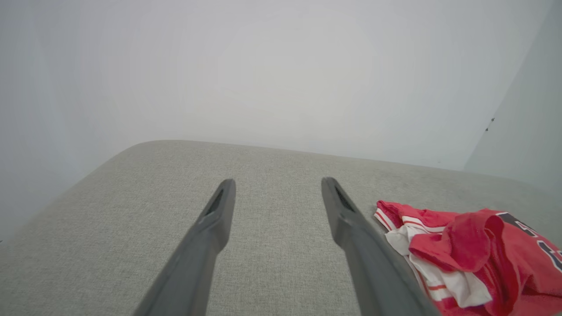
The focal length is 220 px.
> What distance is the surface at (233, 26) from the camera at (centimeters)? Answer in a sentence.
The camera is 49.4 cm from the surface at (233, 26).
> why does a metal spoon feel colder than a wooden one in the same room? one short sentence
Metal conducts heat away from your hand faster than wood does.
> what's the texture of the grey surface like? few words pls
fine, speckled grain
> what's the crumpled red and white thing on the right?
It's a crumpled piece of fabric, possibly a piece of clothing.
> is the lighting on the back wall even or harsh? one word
Even
